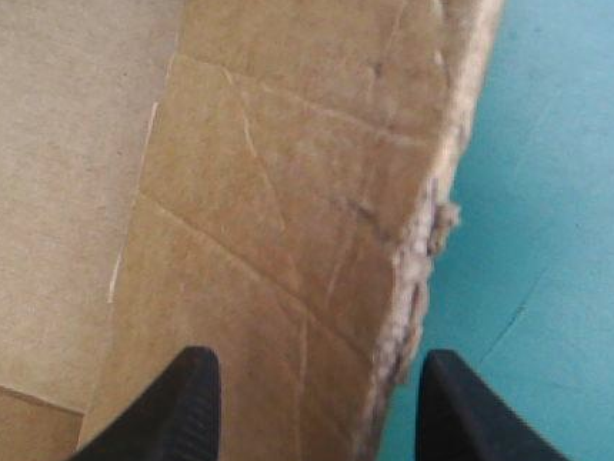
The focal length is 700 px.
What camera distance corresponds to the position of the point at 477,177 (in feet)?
0.699

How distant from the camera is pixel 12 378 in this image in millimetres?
239

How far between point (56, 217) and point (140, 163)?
1.32 inches

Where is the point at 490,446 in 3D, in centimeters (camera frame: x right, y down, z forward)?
(2.3, 2.7, 8.8)

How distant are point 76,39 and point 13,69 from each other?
23mm

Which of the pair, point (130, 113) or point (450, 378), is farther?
point (130, 113)

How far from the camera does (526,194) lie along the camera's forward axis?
0.211 metres

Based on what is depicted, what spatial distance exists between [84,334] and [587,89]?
0.569 ft

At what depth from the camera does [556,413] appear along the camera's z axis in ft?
0.718

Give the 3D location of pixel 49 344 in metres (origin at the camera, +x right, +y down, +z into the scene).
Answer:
(-0.085, 0.038, 0.235)

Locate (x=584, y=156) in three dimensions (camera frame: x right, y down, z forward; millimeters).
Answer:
(81, -22, 207)

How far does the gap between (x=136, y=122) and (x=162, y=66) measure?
19mm

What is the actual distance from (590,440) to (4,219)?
196mm

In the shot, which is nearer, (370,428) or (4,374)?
(370,428)

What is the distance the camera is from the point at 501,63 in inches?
8.18

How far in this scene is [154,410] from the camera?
95mm

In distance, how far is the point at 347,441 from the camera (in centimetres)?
11.7

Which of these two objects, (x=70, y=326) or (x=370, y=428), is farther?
(x=70, y=326)

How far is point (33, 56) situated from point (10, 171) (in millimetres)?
37

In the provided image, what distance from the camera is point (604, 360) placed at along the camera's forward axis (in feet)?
0.703

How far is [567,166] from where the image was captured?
20.8cm
